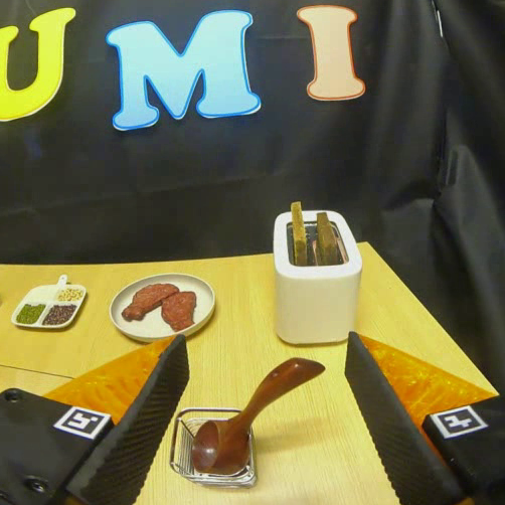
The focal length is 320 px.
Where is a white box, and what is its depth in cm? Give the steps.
Pixel: (316, 290)
Endpoints: (274, 274), (361, 272)
Apparent span = sqrt((361 - 274)**2 + (274 - 272)**2) = 87 px
True span ~ 11.7 cm
Depth = focal length * true span / apparent span = 320 * 11.7 / 87 = 43.0 cm
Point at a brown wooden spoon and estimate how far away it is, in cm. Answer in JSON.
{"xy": [259, 406], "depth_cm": 22.3}
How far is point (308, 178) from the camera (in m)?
0.84
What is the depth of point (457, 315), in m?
0.78
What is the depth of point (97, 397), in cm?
7.8
